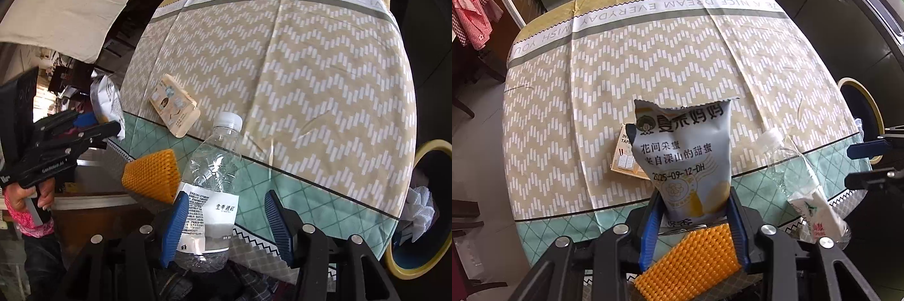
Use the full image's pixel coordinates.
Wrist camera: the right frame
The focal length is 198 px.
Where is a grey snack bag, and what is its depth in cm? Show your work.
Location: (684, 155)
Opposite edges: (637, 162), (731, 160)
Size in the image = √((731 − 637)² + (162 − 160)²) = 94 px
Physical size ≈ 4.4 cm
Distance = focal length × physical size ÷ size in the image = 198 × 4.4 ÷ 94 = 9.3 cm
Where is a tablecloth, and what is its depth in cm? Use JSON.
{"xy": [648, 62], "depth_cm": 25.8}
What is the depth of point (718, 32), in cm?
28.8
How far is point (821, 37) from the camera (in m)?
0.648
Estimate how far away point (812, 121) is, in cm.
27.0
